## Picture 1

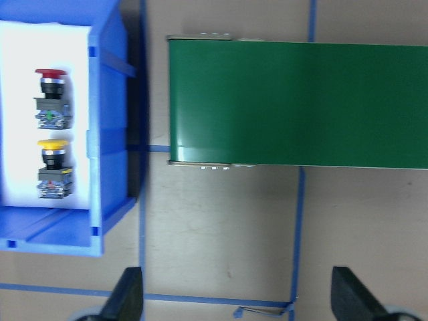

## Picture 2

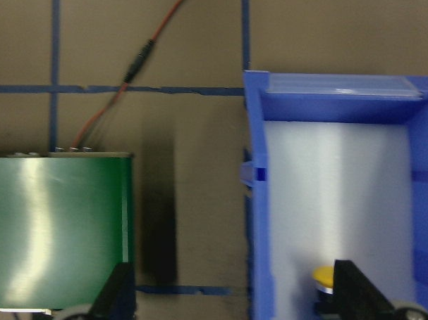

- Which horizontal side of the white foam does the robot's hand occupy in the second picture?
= left
